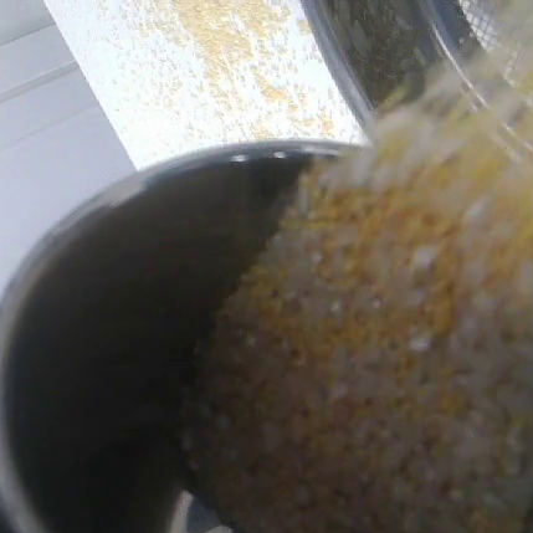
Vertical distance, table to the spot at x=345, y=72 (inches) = 2.2
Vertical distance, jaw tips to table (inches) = 5.5
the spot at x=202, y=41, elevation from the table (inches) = 0.0
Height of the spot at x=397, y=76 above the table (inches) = 1.4
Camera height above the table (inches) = 6.8
